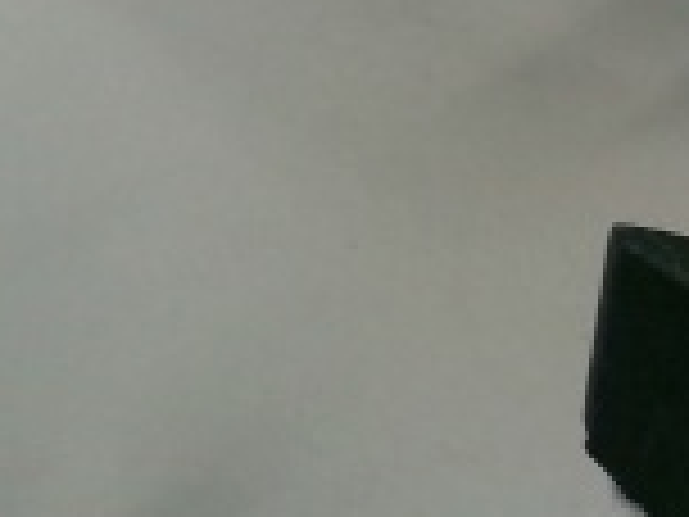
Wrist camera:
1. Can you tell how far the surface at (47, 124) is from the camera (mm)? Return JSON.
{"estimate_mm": 209}
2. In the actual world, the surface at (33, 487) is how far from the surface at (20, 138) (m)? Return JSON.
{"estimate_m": 0.082}
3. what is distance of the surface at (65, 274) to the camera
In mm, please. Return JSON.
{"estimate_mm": 185}
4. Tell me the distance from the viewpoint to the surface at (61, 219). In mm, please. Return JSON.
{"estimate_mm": 193}
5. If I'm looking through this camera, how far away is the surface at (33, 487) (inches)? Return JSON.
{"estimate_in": 6.1}
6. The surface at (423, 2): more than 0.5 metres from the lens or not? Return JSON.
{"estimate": false}
